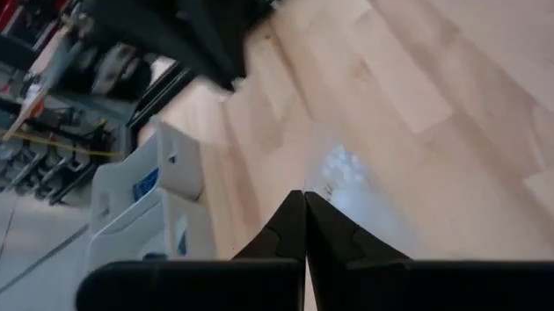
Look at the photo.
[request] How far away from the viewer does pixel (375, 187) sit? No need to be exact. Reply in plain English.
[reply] It's about 29 centimeters away.
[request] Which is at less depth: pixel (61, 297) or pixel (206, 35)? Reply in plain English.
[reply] Pixel (206, 35) is closest.
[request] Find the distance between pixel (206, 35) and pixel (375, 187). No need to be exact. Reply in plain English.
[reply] I get 22 centimeters.
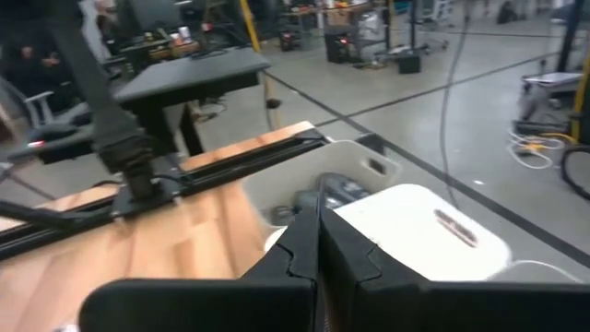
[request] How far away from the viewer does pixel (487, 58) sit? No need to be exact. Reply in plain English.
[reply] It's about 385 centimeters away.
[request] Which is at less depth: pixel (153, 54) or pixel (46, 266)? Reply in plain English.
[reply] Pixel (46, 266) is closest.
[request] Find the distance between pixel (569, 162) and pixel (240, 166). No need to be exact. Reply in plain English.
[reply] I get 203 centimeters.
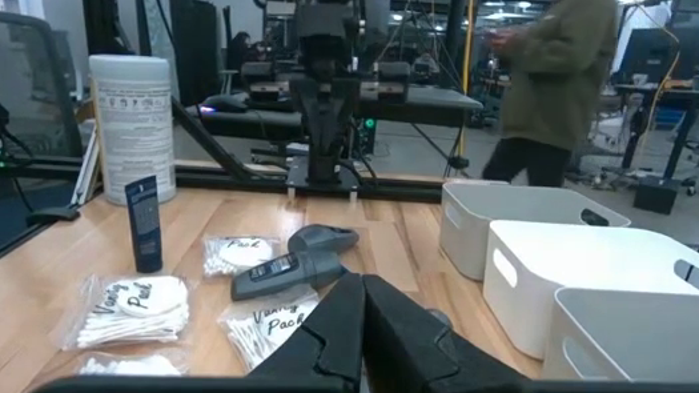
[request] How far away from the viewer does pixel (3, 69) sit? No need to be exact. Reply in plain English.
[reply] It's about 100 centimeters away.
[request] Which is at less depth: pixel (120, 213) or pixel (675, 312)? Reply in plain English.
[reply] Pixel (675, 312) is closest.
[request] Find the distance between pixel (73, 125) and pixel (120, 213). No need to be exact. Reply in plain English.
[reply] I get 68 centimeters.
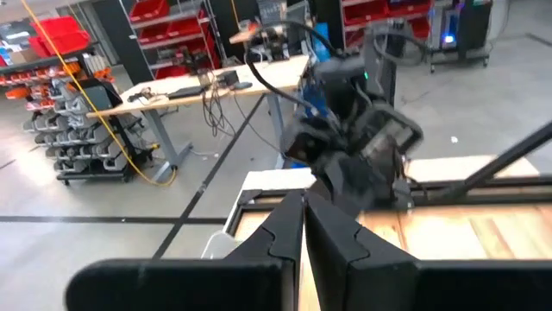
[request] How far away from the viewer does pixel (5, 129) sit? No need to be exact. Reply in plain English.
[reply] It's about 469 centimeters away.
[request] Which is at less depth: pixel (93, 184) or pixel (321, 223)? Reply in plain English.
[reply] Pixel (321, 223) is closest.
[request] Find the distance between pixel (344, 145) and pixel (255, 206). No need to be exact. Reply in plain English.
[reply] I get 49 centimeters.
